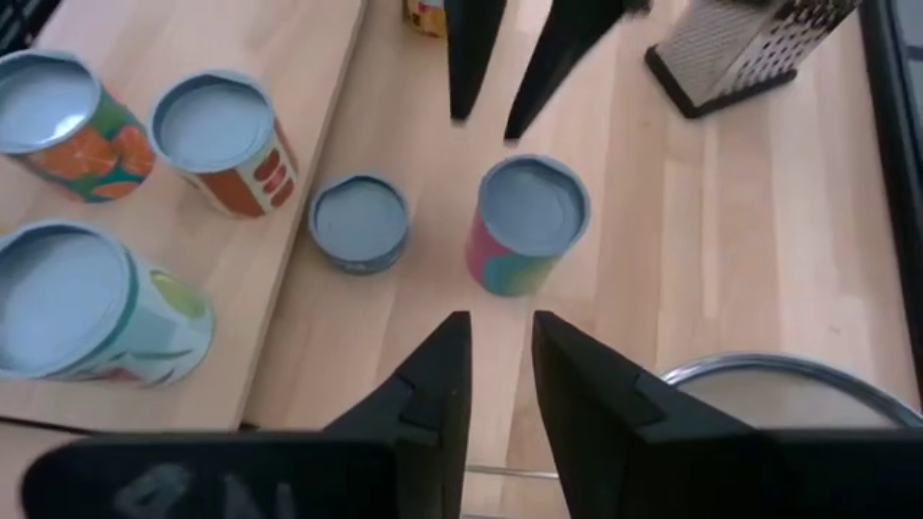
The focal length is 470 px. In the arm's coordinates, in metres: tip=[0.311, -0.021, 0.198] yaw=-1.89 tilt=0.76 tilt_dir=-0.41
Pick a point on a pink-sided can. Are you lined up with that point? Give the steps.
Pink-sided can: pixel (527, 224)
Spot straight below the gripper: (448, 411)
Offset right in the picture ≈ 0.031 m
Offset up in the picture ≈ 0.081 m
Picture right, in the arm's axes = (cos(yaw), sin(yaw)) = (cos(-1.89), sin(-1.89)) = (-0.314, -0.949)
Picture up, in the arm's axes = (-sin(yaw), cos(yaw)) = (0.949, -0.314)
Move = offset right × picture right + offset up × picture up = 0.031 × (-0.314, -0.949) + 0.081 × (0.949, -0.314) = (0.067, -0.055) m
Goal = tip + move = (0.311, -0.021) + (0.067, -0.055) = (0.378, -0.076) m
Distance to move = √(0.067² + (-0.055)²) = 0.087 m
Lined up (within 0.02 m)? 0.087 ≥ 0.02, so no
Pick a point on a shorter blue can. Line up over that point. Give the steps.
Shorter blue can: pixel (361, 221)
Spot straight below the gripper: (448, 411)
Offset right in the picture ≈ -0.063 m
Offset up in the picture ≈ 0.119 m
Picture right, in the arm's axes = (cos(yaw), sin(yaw)) = (cos(-1.89), sin(-1.89)) = (-0.314, -0.949)
Picture up, in the arm's axes = (-sin(yaw), cos(yaw)) = (0.949, -0.314)
Move = offset right × picture right + offset up × picture up = -0.063 × (-0.314, -0.949) + 0.119 × (0.949, -0.314) = (0.133, 0.022) m
Goal = tip + move = (0.311, -0.021) + (0.133, 0.022) = (0.444, 0.001) m
Distance to move = √(0.133² + 0.022²) = 0.135 m
Lined up before the move (within 0.02 m)? 0.135 ≥ 0.02, so no
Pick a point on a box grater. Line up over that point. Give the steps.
Box grater: pixel (739, 46)
Spot straight below the gripper: (448, 411)
Offset right in the picture ≈ 0.209 m
Offset up in the picture ≈ 0.253 m
Picture right, in the arm's axes = (cos(yaw), sin(yaw)) = (cos(-1.89), sin(-1.89)) = (-0.314, -0.949)
Picture up, in the arm's axes = (-sin(yaw), cos(yaw)) = (0.949, -0.314)
Move = offset right × picture right + offset up × picture up = 0.209 × (-0.314, -0.949) + 0.253 × (0.949, -0.314) = (0.174, -0.278) m
Goal = tip + move = (0.311, -0.021) + (0.174, -0.278) = (0.485, -0.299) m
Distance to move = √(0.174² + (-0.278)²) = 0.328 m
Lined up before the move (within 0.02 m)? 0.328 ≥ 0.02, so no
